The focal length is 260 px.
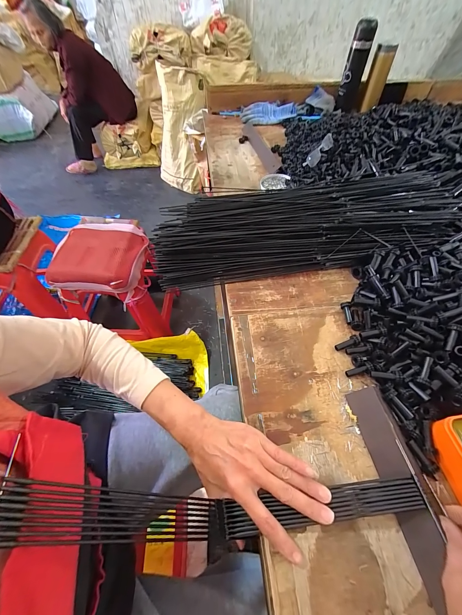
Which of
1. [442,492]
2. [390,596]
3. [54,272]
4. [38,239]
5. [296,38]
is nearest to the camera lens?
[390,596]

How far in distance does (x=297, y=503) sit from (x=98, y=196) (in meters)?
2.118

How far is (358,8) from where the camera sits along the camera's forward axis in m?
1.665

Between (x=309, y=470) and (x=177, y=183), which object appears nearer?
(x=309, y=470)

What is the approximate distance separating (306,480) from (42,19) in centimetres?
243.8

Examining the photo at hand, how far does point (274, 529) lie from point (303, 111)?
113.3cm

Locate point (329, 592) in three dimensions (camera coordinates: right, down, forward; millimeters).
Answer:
(97, 282, 255)

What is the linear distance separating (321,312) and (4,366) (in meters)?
0.434

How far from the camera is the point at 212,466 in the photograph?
12.09 inches

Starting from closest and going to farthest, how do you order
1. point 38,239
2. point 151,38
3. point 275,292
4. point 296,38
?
1. point 275,292
2. point 38,239
3. point 151,38
4. point 296,38

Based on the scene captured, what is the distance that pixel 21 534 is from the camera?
0.575ft

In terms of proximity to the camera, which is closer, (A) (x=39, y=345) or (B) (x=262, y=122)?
(A) (x=39, y=345)

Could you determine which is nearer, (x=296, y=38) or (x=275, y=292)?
(x=275, y=292)

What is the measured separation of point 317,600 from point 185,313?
1.140 meters

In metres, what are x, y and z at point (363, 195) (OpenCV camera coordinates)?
(0.264, -0.223, 0.513)

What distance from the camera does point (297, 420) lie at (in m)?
0.347

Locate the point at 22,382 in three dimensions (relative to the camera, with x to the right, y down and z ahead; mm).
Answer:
(-238, 85, 293)

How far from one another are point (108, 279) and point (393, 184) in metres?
0.830

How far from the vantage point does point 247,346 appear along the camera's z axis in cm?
41.2

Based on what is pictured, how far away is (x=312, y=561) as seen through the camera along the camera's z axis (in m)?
0.268

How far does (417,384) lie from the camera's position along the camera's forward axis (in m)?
0.349

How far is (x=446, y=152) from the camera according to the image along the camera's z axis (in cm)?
67.3

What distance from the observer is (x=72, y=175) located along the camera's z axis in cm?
193.6
